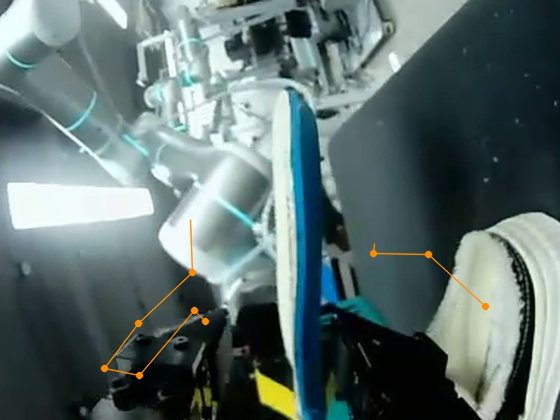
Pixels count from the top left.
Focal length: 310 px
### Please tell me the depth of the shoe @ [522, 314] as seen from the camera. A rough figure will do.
0.11m, roughly.

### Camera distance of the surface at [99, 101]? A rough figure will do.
I'd say 0.50m.

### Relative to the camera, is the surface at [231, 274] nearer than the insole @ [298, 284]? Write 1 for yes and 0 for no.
0

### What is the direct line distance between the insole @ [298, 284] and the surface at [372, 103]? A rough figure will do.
I'd say 0.31m.

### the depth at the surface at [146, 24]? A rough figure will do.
4.64m or so.

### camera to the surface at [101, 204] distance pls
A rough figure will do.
Somewhere near 2.41m.

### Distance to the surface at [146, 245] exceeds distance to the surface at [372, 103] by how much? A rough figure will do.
by 4.23m

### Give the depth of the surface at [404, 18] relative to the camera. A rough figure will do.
Depth: 1.31m.

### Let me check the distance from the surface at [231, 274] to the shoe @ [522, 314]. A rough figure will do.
Somewhere around 0.33m.

